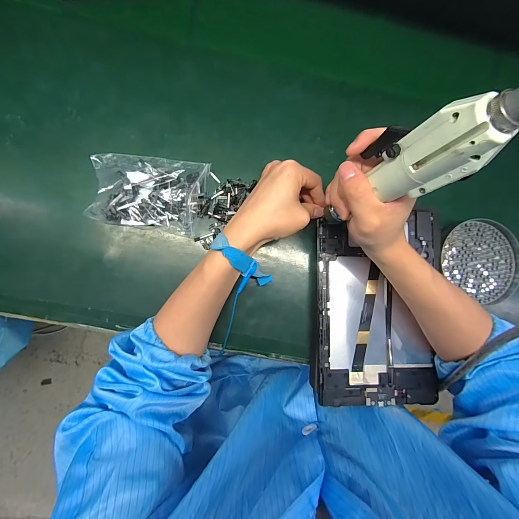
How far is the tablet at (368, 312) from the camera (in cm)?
34.9
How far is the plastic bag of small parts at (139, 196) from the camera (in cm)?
34.5
